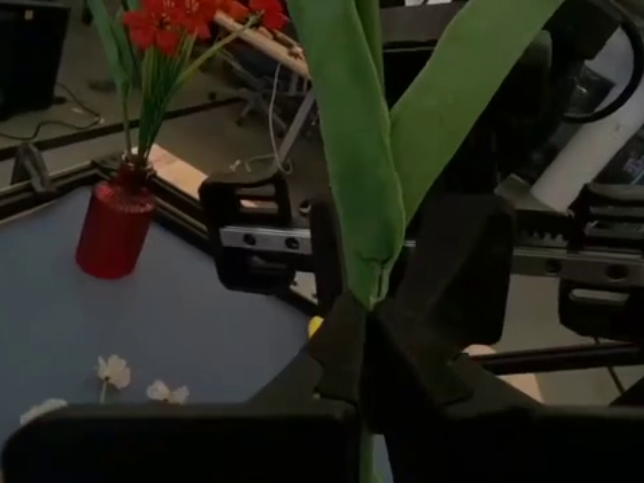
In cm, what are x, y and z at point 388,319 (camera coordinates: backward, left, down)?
(-9.2, -1.4, 1.7)

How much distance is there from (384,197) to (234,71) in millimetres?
4041

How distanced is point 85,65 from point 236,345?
10.339 feet

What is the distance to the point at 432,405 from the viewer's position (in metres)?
0.06

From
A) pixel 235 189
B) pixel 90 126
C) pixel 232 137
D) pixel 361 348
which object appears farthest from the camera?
pixel 232 137

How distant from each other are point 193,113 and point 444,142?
3339mm

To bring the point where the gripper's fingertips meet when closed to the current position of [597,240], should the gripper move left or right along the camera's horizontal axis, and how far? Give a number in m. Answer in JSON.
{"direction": "right", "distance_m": 0.086}

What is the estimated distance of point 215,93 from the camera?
144.69 inches

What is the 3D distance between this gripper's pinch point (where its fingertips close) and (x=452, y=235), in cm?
4.5

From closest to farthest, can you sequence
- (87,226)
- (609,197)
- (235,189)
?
(609,197) < (235,189) < (87,226)

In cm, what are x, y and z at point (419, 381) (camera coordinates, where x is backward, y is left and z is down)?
(-6.8, -1.5, 2.2)

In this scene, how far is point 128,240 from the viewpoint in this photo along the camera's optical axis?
0.44 metres

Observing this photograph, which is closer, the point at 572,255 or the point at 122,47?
the point at 572,255

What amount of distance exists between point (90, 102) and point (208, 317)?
2593mm

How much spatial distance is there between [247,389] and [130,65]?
0.31 m

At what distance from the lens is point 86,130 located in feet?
7.59

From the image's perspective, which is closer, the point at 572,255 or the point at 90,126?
the point at 572,255

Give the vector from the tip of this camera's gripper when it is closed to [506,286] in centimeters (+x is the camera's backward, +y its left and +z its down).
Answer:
(-3.7, -5.0, -0.5)

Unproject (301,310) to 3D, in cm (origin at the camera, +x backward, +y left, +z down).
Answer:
(-55.9, 2.6, 8.9)

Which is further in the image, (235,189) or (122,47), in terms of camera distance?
(122,47)

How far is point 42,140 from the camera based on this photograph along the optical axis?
2.07 metres

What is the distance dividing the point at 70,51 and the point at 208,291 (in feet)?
10.60

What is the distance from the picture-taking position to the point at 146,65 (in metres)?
0.34

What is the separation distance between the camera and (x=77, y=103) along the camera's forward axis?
2.48 metres

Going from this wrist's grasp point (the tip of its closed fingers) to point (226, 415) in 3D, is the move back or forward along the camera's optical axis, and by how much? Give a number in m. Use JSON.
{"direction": "back", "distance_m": 0.074}

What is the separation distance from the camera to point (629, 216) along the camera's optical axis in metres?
0.15

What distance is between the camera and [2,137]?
76.21 inches
